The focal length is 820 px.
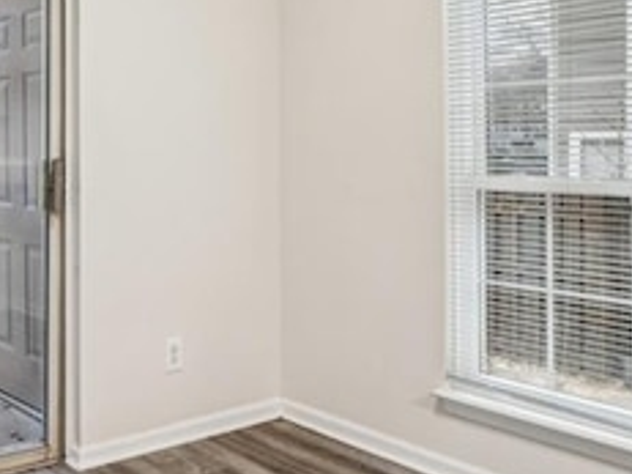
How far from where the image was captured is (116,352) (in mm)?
3175

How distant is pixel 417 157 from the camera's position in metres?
3.26

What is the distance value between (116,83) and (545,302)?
1687 mm

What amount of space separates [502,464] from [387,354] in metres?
0.55

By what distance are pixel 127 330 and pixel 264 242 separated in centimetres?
80

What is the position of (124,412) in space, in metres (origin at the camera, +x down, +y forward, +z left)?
(0.69, 3.21, 0.76)

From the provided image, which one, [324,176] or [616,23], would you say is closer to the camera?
[616,23]

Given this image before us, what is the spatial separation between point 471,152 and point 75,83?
1.46m

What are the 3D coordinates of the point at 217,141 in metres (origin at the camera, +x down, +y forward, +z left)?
(-0.41, 3.49, 0.42)

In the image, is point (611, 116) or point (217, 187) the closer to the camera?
point (611, 116)

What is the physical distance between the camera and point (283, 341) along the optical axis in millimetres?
3815

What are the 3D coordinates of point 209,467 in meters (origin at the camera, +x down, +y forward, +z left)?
(0.87, 3.21, 0.42)

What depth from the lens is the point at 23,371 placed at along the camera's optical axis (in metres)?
3.15

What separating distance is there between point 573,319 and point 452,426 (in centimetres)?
60

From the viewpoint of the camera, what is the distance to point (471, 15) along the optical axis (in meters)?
3.10

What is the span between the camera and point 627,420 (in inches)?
113

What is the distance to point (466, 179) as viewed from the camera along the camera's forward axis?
3.17 metres

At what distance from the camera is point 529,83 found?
2997mm

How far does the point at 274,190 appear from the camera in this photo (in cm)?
376

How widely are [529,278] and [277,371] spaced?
48.9 inches
